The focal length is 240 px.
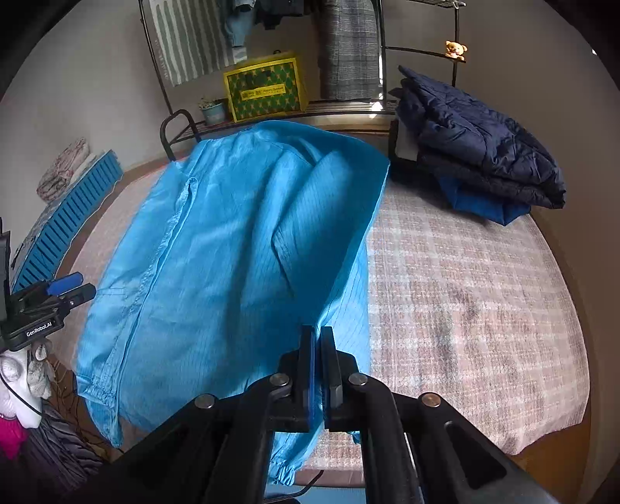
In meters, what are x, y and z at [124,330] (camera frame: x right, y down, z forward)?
(-0.291, 0.093, 0.280)

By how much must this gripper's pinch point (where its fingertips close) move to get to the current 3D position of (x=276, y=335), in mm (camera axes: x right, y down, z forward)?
(-39, 32, 119)

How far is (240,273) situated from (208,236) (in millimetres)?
118

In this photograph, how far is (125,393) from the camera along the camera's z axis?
0.22 metres

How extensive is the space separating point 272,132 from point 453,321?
0.58 m

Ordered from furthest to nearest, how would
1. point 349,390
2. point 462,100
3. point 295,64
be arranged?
point 295,64 → point 462,100 → point 349,390

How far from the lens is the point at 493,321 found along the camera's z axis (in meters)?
0.23

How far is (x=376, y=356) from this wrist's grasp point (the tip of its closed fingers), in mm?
140

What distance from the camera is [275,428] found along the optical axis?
6.9cm

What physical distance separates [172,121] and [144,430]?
2.00 m

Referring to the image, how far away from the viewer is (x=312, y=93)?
3.390 feet

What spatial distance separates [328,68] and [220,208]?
28.86 inches

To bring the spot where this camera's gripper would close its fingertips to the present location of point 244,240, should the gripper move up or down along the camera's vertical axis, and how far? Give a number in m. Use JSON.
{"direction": "up", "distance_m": 0.081}

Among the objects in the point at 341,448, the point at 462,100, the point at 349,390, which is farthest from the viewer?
the point at 462,100

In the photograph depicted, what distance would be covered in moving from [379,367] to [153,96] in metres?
2.11

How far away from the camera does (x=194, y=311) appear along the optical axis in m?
0.29

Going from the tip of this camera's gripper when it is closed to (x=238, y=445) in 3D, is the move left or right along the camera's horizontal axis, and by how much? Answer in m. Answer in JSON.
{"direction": "left", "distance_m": 0.021}

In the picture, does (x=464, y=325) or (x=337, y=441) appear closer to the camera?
(x=337, y=441)

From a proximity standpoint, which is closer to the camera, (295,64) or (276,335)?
(276,335)

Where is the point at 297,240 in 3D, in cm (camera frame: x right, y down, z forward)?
(-1.9, -3.9, 31.4)

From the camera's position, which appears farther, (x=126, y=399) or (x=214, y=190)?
(x=214, y=190)

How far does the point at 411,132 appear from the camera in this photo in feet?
1.08

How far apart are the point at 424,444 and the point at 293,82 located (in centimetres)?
114.9

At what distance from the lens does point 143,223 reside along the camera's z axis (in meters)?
0.44

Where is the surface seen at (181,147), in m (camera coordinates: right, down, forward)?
(-1.079, -1.025, 1.585)

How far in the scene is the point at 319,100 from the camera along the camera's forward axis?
1061 mm

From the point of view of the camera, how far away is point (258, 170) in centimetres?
46.3
